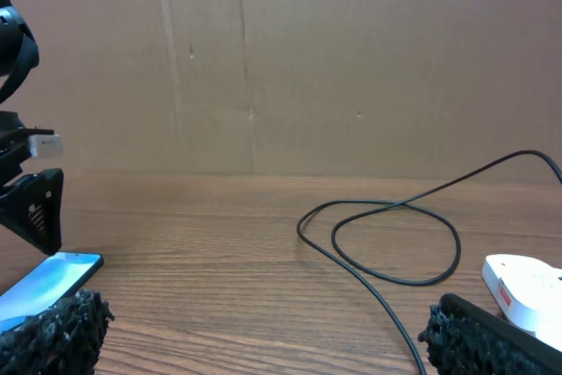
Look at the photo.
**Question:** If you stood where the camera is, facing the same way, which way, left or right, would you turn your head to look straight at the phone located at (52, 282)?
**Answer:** left

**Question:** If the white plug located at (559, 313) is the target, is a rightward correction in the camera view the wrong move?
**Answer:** no

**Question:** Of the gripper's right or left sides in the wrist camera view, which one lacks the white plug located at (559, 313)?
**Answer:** left

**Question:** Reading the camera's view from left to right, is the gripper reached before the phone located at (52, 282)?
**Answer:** no

